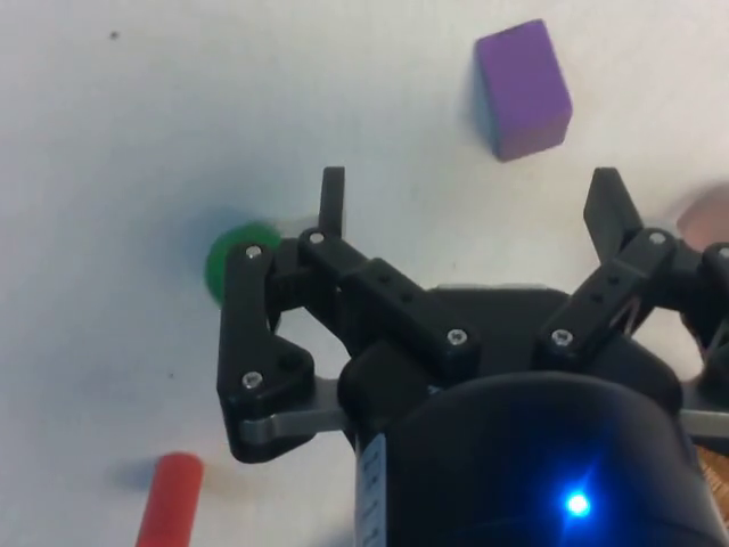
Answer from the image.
The true length of the purple block, not its pixel size, is 5 cm.
From the red cylinder @ (168, 503) to the purple block @ (521, 87) it is 29 cm.
The distance between the lens and the purple block is 28 cm.
The breadth of the purple block is about 3 cm.
